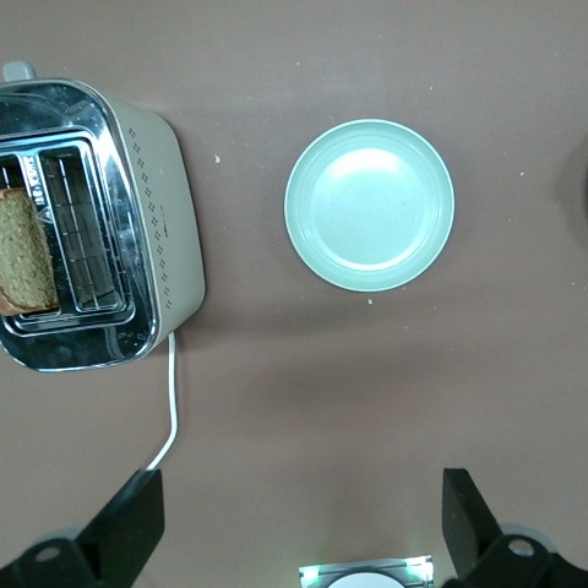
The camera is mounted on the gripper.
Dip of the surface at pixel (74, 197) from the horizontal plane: 48°
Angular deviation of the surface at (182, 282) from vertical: 1°
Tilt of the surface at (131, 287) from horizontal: 9°
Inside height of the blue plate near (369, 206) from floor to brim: 18 mm
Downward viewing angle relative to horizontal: 77°
